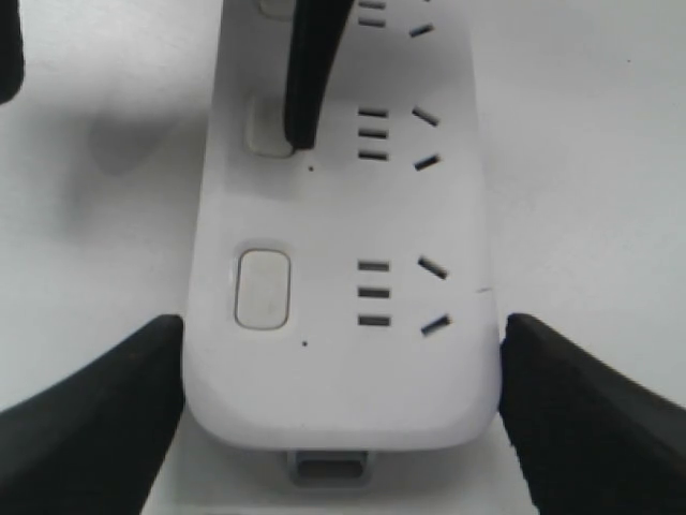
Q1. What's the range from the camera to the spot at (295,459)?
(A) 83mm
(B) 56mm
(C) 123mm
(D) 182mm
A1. C

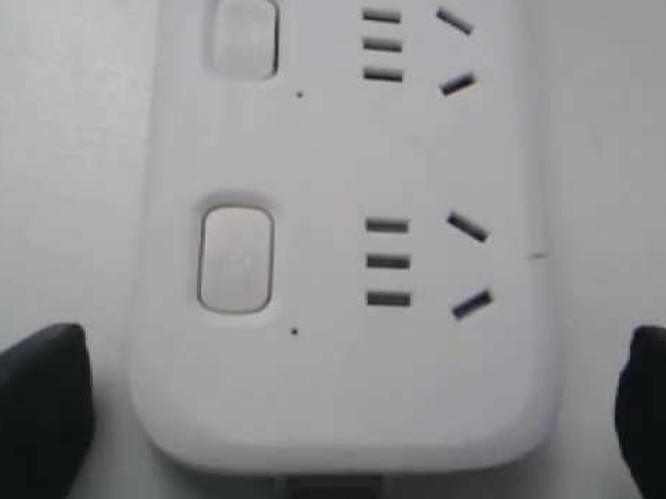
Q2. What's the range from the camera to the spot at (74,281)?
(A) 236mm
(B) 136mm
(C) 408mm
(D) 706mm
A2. B

